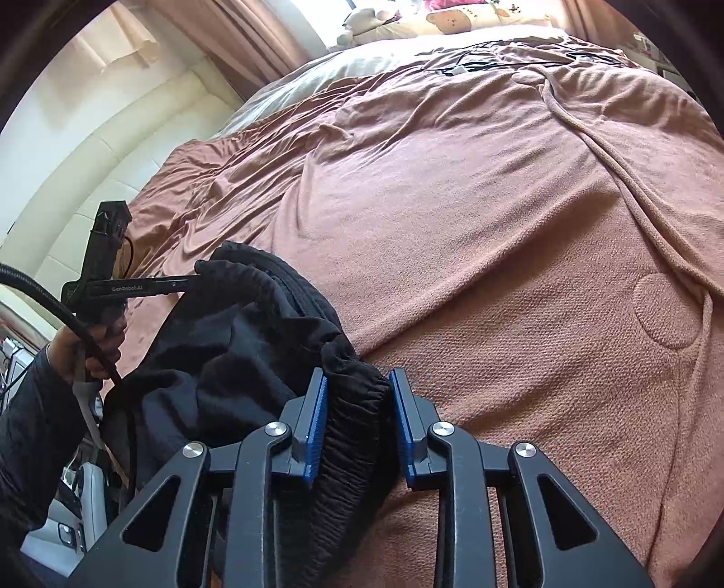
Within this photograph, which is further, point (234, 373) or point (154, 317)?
point (154, 317)

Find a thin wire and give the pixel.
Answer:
(475, 65)

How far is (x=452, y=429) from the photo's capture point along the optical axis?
74mm

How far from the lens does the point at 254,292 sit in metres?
0.175

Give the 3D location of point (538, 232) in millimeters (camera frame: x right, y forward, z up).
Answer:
(100, 131, 42)

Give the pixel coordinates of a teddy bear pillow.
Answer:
(457, 20)

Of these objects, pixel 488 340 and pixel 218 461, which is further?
pixel 488 340

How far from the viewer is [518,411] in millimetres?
100

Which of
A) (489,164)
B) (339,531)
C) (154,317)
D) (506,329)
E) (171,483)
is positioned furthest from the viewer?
(154,317)

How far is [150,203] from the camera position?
0.574m

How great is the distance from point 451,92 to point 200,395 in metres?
0.431

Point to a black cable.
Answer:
[49, 303]

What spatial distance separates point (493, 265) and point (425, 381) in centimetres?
7.1

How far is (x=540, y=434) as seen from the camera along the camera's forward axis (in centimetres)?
9.0

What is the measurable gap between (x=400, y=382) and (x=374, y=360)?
0.048 metres

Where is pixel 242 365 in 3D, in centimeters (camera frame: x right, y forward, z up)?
(-6.6, 14.9, -3.2)

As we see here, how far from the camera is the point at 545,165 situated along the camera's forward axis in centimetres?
15.7

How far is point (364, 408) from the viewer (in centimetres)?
10.5

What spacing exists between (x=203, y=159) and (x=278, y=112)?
0.285m

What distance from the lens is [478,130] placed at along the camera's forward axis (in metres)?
0.233
